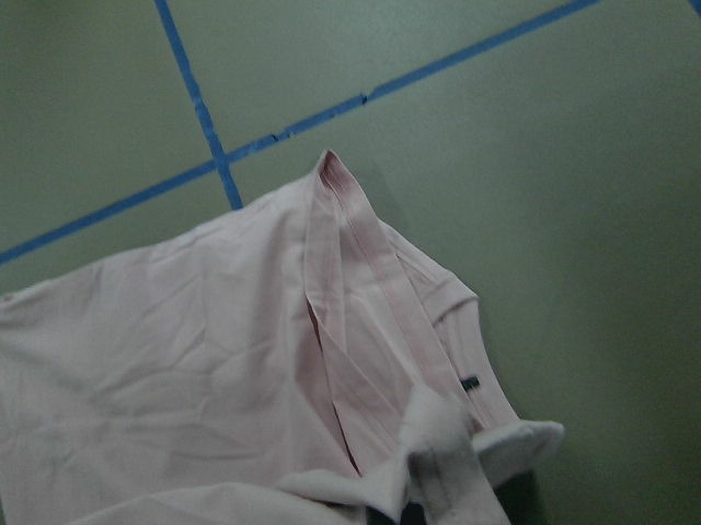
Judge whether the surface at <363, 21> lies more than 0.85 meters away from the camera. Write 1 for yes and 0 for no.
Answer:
0
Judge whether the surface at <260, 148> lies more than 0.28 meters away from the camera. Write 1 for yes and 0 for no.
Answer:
1
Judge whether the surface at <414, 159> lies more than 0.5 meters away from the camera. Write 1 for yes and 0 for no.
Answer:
0
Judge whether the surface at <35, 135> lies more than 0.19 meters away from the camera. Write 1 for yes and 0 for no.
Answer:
1
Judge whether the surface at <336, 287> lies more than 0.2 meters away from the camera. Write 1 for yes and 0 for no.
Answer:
1
